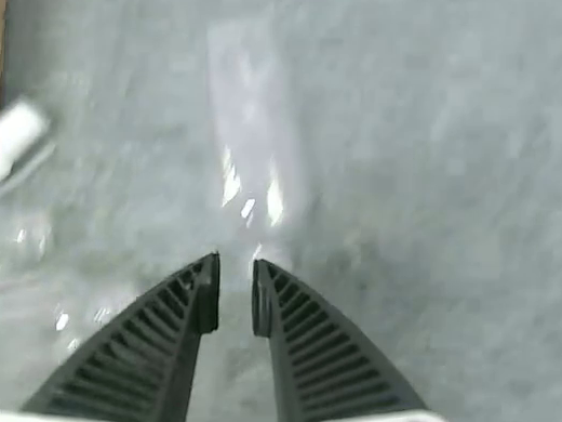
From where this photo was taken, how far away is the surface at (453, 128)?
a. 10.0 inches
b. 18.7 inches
a. 10.0 inches

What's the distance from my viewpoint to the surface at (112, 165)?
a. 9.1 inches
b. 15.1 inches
a. 9.1 inches

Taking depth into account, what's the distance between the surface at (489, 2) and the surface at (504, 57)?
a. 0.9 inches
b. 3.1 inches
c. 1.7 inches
c. 1.7 inches

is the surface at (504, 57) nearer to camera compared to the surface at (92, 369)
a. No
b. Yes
a. No

